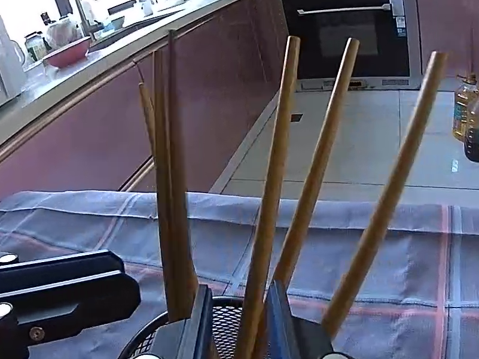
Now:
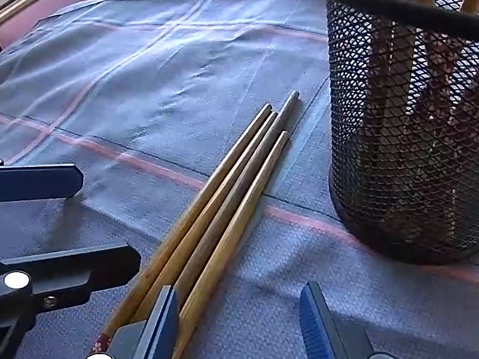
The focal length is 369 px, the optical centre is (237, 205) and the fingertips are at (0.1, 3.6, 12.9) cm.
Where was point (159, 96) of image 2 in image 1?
[79, 352]
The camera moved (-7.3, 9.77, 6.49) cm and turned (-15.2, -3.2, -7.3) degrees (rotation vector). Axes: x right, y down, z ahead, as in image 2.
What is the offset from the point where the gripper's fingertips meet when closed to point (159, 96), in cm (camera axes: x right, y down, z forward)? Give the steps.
In image 1: (79, 352)
Lens distortion: too large to triangulate
Depth by eye ≈ 22.2 cm
Right of the camera ≈ -4.9 cm
Down from the camera ≈ -6.9 cm
Offset = (right, down, depth) - fingertips = (-4.9, -6.9, 22.2) - (0.1, 3.6, 12.9) = (-5.0, -10.5, 9.3) cm
If I closed now, would that point be between the fingertips? no
